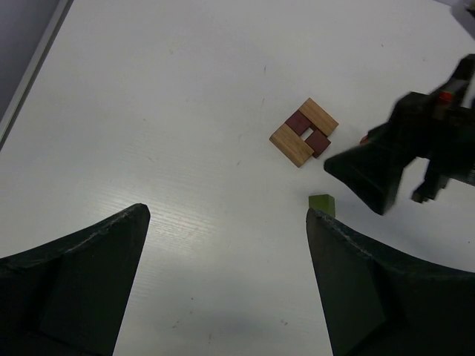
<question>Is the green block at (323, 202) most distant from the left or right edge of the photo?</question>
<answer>left</answer>
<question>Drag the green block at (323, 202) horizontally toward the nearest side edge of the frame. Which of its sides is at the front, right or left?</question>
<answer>right</answer>
